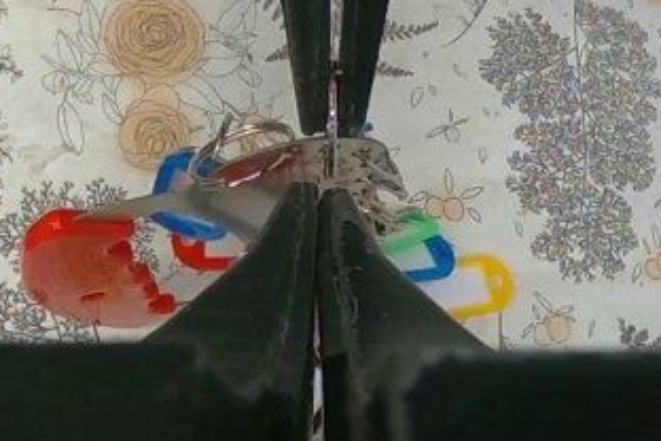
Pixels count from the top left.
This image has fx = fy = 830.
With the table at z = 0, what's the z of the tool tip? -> 154mm
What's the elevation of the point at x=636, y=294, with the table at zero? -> 0mm
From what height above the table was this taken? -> 294mm
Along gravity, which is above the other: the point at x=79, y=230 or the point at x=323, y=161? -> the point at x=323, y=161
